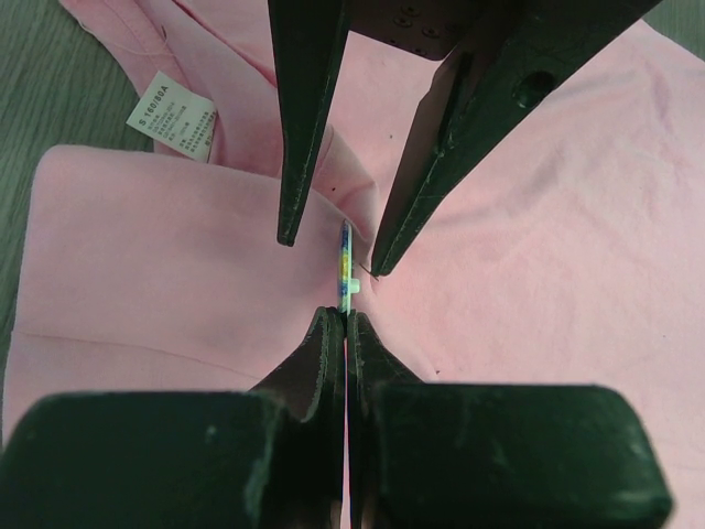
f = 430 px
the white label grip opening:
1.5 inches
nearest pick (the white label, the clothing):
the white label
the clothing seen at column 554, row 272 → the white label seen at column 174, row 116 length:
10.0 inches
